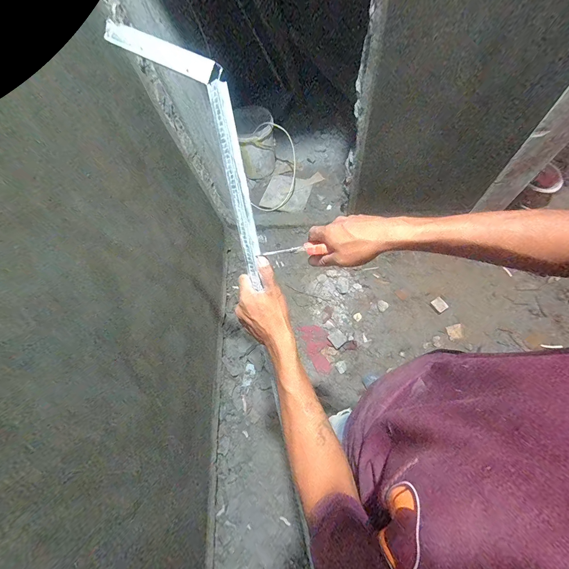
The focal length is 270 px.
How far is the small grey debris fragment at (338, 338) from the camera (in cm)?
140.9
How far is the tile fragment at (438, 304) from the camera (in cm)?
141.1
